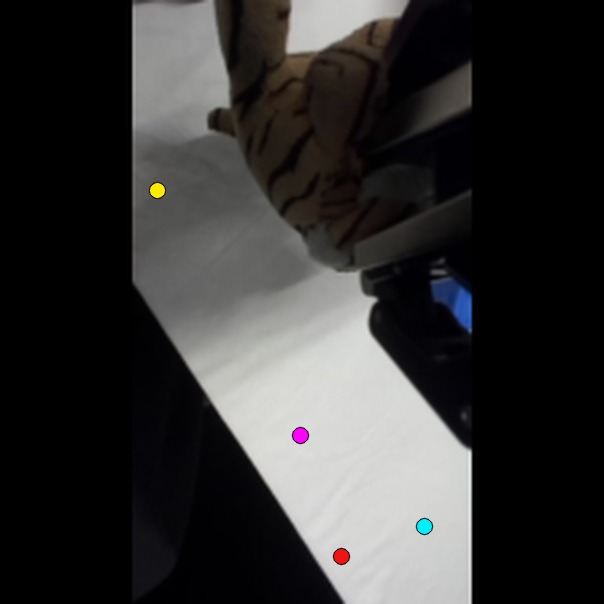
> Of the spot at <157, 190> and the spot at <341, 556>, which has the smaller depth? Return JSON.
{"value": "spot at <157, 190>"}
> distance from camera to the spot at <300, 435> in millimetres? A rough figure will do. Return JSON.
{"value_mm": 275}
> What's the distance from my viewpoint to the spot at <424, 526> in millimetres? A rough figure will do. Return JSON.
{"value_mm": 333}
